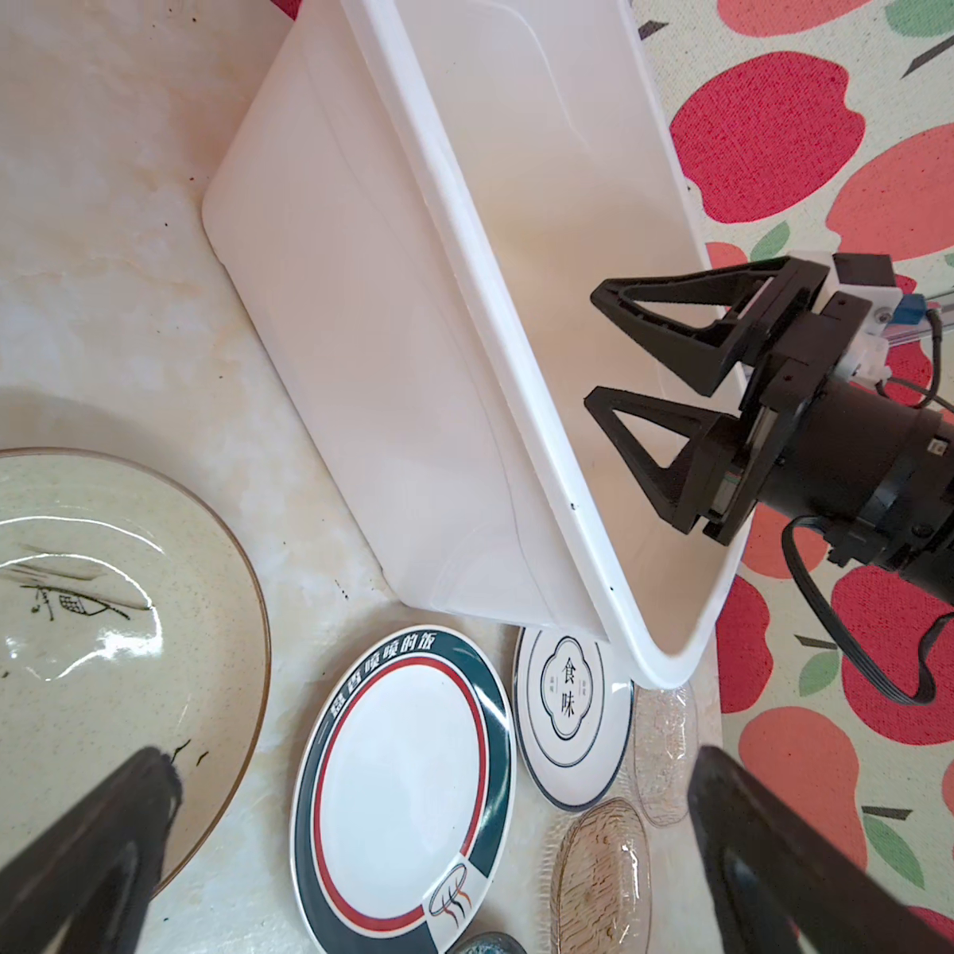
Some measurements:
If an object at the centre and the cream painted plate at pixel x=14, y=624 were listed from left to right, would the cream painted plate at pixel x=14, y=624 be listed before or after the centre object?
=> before
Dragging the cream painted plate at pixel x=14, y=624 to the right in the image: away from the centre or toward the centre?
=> toward the centre
